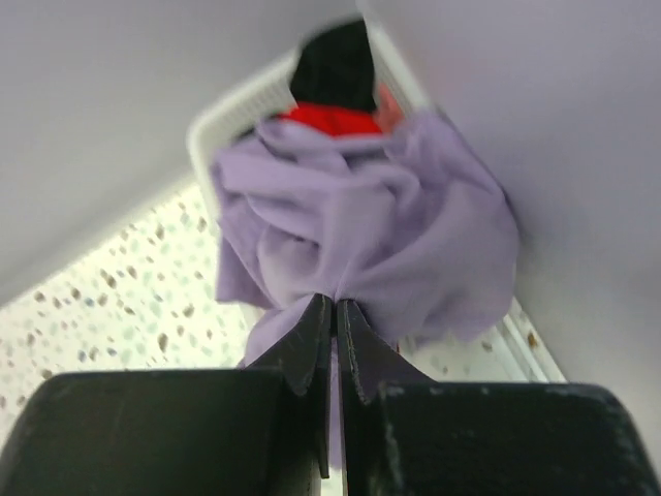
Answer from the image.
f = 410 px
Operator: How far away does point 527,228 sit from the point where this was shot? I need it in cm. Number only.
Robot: 33.0
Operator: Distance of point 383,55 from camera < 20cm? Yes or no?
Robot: no
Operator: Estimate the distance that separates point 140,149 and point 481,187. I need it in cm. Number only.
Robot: 44.9
